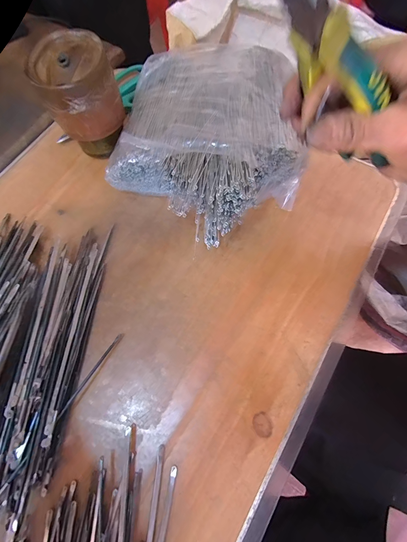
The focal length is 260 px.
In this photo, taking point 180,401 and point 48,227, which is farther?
point 48,227

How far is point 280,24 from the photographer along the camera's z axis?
405mm

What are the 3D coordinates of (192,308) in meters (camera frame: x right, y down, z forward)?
(-0.012, 0.041, 0.285)

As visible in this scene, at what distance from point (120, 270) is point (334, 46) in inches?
10.39

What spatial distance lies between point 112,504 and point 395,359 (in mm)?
348

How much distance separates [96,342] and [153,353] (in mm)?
63

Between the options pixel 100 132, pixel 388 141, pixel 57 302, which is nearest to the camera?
pixel 388 141

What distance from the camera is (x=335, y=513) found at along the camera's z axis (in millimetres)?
305

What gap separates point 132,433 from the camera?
247mm

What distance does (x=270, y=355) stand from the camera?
0.266 meters

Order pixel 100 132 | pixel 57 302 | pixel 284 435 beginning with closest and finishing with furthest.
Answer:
pixel 284 435
pixel 57 302
pixel 100 132

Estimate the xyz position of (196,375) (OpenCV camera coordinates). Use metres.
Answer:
(-0.007, 0.103, 0.258)

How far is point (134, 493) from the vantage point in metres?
0.229

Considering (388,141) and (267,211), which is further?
(267,211)

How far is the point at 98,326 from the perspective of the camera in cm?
28.5

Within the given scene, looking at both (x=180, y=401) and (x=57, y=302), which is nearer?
(x=180, y=401)

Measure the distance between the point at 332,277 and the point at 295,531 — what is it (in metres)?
0.301

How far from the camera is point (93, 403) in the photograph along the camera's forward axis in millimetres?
258

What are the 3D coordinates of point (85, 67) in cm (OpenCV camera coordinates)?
(-12.3, -21.3, 27.6)

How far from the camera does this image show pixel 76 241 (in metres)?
0.318

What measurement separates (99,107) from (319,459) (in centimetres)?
48.0

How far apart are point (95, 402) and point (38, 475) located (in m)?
0.070

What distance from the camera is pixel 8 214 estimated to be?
0.344 metres
